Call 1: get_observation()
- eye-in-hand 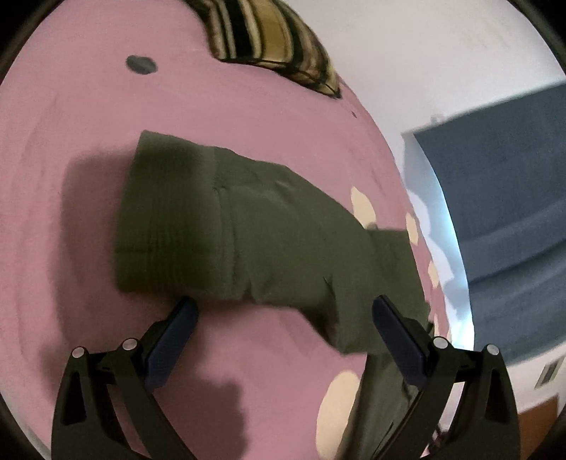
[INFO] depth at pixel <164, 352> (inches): 3
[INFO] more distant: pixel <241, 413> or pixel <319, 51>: pixel <319, 51>
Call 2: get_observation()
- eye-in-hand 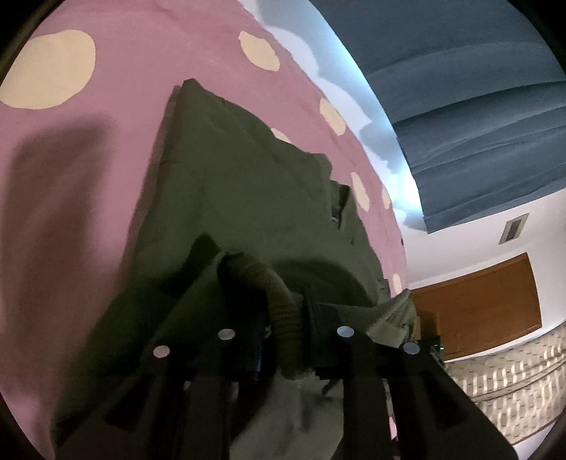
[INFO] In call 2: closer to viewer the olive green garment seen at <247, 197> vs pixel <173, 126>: pixel <173, 126>
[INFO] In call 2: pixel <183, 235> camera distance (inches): 4
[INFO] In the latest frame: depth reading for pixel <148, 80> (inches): 4
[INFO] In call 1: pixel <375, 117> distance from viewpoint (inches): 30
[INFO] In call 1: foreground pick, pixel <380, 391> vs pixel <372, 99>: pixel <380, 391>
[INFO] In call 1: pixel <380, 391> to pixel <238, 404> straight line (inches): 8
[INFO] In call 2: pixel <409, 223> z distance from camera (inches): 47
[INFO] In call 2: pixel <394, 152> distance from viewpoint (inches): 31
